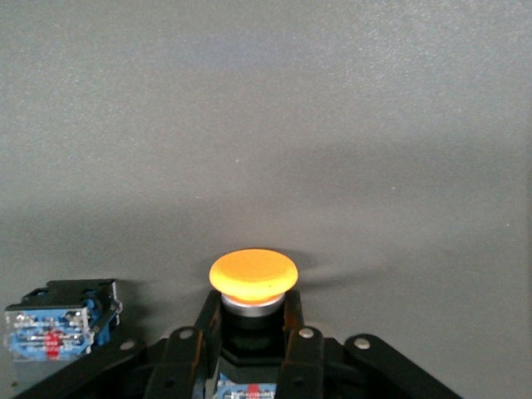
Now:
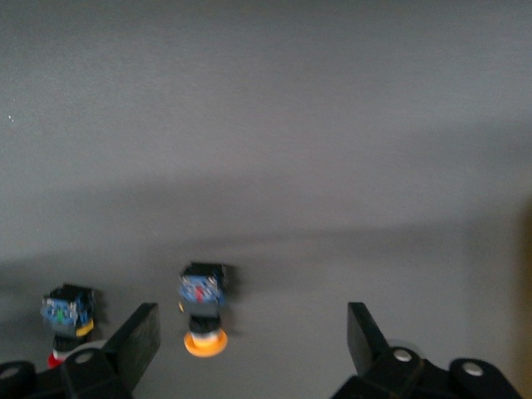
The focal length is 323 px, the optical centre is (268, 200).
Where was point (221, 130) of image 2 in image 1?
[97, 13]
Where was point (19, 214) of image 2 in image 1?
out of view
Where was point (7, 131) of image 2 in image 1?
out of view
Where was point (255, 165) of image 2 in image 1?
[168, 83]
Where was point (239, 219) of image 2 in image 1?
[144, 190]
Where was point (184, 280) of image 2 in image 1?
[24, 318]
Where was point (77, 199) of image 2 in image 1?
out of view
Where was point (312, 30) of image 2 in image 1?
out of view
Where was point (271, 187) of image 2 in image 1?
[200, 126]
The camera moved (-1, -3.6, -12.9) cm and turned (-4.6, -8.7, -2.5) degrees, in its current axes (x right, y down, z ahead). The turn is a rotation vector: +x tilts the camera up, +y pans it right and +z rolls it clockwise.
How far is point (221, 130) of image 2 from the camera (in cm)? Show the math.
Same point in image 1: (97, 13)
Lens distortion: small
Corrected for the turn = (97, 13) rotated by (4.6, 8.7, 2.5) degrees = (157, -16)
Disparity in y = -16 − 130 = -146 px
Pixels from centre = -16 − 200 = -216 px
Depth = (focal length × move down − pixels from centre × move ahead) / disparity = (323 × (-3.6) − (-216) × (-12.9)) / (-146) = (-1162.8 − 2786.4) / (-146) = -3949.2 / (-146) = 27.0 cm
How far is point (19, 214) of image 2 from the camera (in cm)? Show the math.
Same point in image 1: out of view, so can't triangulate
Depth by eye ≈ 31.4 cm
